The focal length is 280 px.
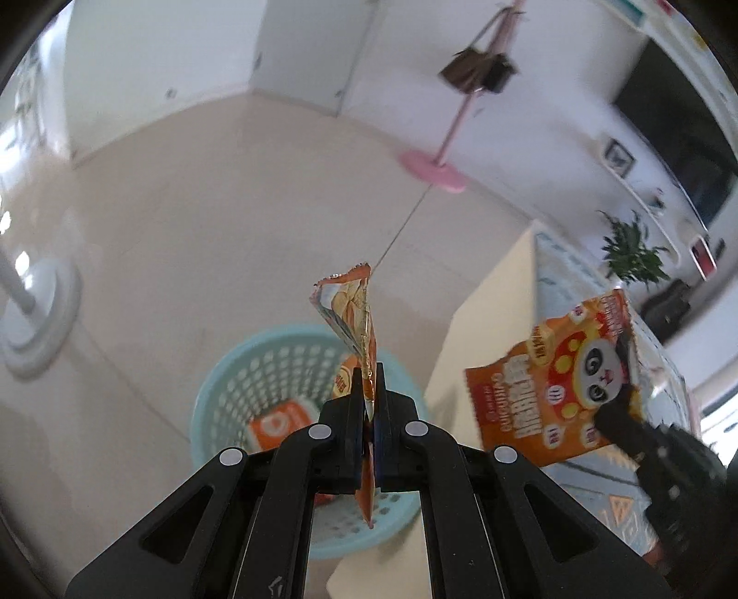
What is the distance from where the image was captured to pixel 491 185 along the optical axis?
1.467 metres

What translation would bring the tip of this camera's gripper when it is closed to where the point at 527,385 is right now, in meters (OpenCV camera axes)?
(0.097, 0.015, 0.020)

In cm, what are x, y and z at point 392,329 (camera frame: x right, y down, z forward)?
(5.7, 6.4, 70.4)

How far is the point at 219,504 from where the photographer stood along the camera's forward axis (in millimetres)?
48

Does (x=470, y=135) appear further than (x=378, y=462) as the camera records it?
Yes

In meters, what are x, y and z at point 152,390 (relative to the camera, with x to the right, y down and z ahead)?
(-0.446, 0.178, 0.440)

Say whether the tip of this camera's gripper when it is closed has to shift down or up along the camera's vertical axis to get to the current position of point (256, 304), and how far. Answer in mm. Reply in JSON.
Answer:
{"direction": "up", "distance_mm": 34}

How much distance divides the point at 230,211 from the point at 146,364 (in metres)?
0.527

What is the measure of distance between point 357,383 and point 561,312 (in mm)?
328

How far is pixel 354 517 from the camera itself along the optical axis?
278mm

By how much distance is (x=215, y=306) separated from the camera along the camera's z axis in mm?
596

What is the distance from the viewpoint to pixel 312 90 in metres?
1.440

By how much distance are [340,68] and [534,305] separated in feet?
5.809

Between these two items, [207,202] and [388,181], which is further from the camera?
[388,181]

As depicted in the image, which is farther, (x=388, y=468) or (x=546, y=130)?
(x=546, y=130)

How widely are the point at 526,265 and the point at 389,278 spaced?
0.472 m

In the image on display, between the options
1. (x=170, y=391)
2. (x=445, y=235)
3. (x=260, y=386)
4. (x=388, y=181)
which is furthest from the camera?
(x=388, y=181)

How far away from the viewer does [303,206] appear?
2.906 feet

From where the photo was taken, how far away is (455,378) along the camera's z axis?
1.394ft

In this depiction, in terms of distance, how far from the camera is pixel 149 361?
1.541 ft

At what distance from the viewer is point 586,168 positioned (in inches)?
43.35

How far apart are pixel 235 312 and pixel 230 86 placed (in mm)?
1819

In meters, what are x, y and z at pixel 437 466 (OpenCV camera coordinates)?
(0.017, 0.042, 0.063)

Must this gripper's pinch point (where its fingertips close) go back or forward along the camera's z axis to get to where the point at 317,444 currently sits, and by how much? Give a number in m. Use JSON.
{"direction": "back", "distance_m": 0.059}

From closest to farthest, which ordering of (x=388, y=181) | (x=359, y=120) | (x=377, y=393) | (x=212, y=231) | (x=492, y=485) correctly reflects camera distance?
1. (x=492, y=485)
2. (x=377, y=393)
3. (x=212, y=231)
4. (x=388, y=181)
5. (x=359, y=120)

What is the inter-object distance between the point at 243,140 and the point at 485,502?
4.648ft

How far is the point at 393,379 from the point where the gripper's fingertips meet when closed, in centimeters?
22.0
